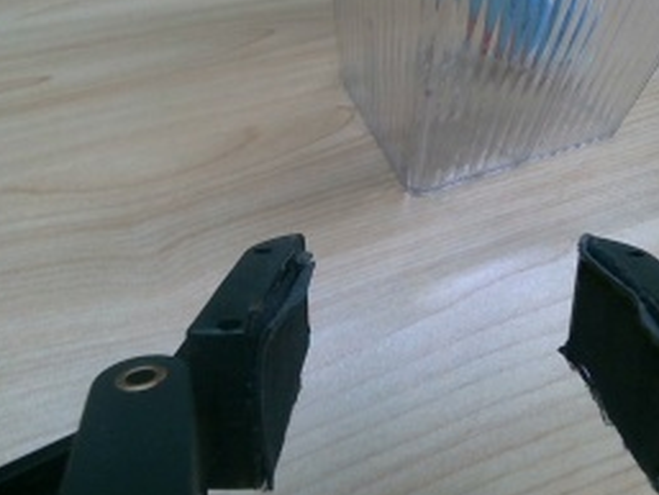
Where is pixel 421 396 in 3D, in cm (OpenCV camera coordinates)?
(2.8, 4.5, 16.8)

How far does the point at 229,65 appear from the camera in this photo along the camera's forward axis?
25.3cm

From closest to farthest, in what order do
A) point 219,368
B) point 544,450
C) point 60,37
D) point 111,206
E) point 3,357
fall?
1. point 219,368
2. point 544,450
3. point 3,357
4. point 111,206
5. point 60,37

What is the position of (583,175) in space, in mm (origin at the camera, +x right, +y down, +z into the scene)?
(102, -29, 214)

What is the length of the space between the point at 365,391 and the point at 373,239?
0.06 m

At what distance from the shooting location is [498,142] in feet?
0.65

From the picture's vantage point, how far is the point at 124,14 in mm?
274

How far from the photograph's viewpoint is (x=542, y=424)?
0.16 meters

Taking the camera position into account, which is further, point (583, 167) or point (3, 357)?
point (583, 167)

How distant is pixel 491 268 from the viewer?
19.2 centimetres

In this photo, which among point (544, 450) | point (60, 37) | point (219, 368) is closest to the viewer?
point (219, 368)

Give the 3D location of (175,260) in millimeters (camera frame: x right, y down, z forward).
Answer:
(-52, 4, 197)

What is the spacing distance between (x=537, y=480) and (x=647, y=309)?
0.10 m

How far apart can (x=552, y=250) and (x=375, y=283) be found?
66mm

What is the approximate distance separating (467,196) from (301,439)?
0.353 feet

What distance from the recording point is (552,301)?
18.4 cm

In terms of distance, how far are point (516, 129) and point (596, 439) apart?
4.21 inches

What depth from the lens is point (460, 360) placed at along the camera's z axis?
0.17m

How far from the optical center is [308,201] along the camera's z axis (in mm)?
210

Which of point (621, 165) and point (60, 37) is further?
point (60, 37)

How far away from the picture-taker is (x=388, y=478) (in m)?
0.15

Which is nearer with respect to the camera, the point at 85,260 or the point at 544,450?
the point at 544,450

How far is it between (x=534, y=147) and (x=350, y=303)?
9.6cm
